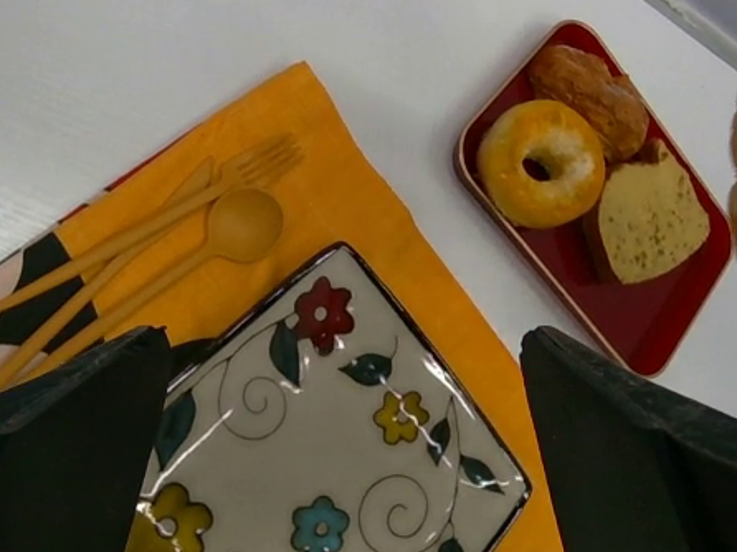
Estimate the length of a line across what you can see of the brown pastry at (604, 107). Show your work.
Physical size ≈ 9.9 cm
Endpoints: (541, 52), (643, 141)
Apparent size = √((643 - 541)² + (141 - 52)²) = 135 px
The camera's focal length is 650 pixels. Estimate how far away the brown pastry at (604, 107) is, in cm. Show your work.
Depth = focal length · physical size / apparent size = 650 · 9.9 / 135 = 47.7 cm
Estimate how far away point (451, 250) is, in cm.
42.9
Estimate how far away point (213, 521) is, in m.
0.341
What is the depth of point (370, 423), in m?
0.383
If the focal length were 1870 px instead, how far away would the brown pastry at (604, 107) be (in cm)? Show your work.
Depth = focal length · physical size / apparent size = 1870 · 9.9 / 135 = 137.1 cm
